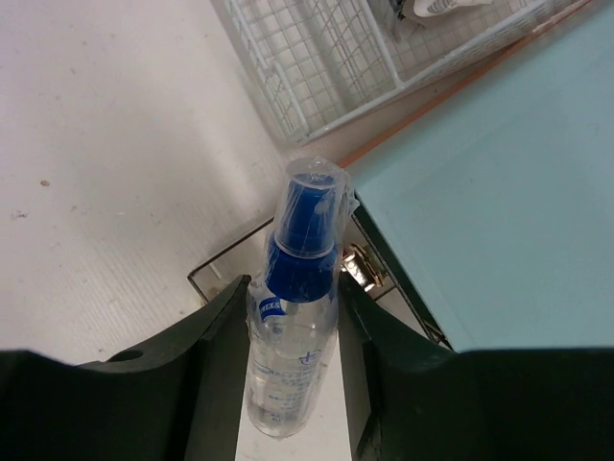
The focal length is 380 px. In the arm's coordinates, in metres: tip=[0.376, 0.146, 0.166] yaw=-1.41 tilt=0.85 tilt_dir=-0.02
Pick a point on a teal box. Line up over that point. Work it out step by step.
Teal box: pixel (499, 192)
Going straight down, the gripper lands at: (295, 282)
Error right in the image ≈ 0.084 m
Error up in the image ≈ 0.035 m
Image right, in the arm's axes = (cos(yaw), sin(yaw)) = (cos(-1.41), sin(-1.41)) = (0.160, -0.987)
Image up, in the arm's axes = (-sin(yaw), cos(yaw)) = (0.987, 0.160)
Move = error right × image right + error up × image up = 0.084 × (0.160, -0.987) + 0.035 × (0.987, 0.160) = (0.048, -0.077) m
New position = tip + move = (0.376, 0.146) + (0.048, -0.077) = (0.424, 0.069) m
Length of the move = √(0.048² + (-0.077)²) = 0.091 m
Lined up already (within 0.02 m)? 0.091 ≥ 0.02, so no
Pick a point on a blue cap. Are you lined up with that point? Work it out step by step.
Blue cap: pixel (305, 231)
Going straight down, the gripper lands at: (295, 282)
Error right in the image ≈ -0.002 m
Error up in the image ≈ 0.022 m
Image right, in the arm's axes = (cos(yaw), sin(yaw)) = (cos(-1.41), sin(-1.41)) = (0.160, -0.987)
Image up, in the arm's axes = (-sin(yaw), cos(yaw)) = (0.987, 0.160)
Move = error right × image right + error up × image up = -0.002 × (0.160, -0.987) + 0.022 × (0.987, 0.160) = (0.021, 0.005) m
New position = tip + move = (0.376, 0.146) + (0.021, 0.005) = (0.397, 0.151) m
Length of the move = √(0.021² + 0.005²) = 0.022 m
Lined up (within 0.02 m)? 0.022 ≥ 0.02, so no
